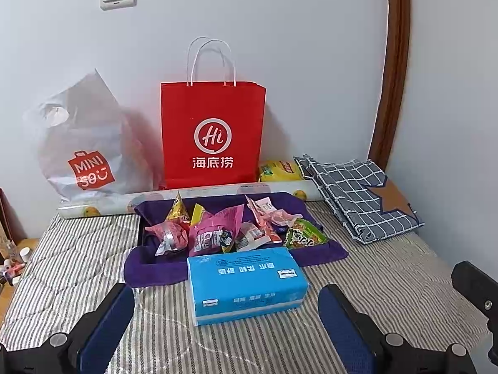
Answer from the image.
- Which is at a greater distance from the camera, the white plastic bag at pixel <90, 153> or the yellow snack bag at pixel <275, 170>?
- The yellow snack bag
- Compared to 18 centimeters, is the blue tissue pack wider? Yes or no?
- No
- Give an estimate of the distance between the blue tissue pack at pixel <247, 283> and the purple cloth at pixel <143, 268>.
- 15.8 centimeters
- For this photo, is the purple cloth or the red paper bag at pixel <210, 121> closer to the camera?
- The purple cloth
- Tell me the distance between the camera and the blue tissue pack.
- 31.9 centimeters
